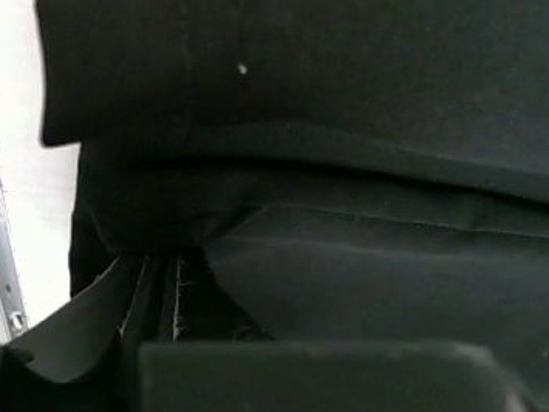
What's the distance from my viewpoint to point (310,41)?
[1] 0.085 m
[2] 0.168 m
1

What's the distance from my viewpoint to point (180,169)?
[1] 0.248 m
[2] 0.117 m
2

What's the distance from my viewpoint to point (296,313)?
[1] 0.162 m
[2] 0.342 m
1

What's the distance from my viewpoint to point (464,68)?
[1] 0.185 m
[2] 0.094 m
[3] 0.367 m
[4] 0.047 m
2

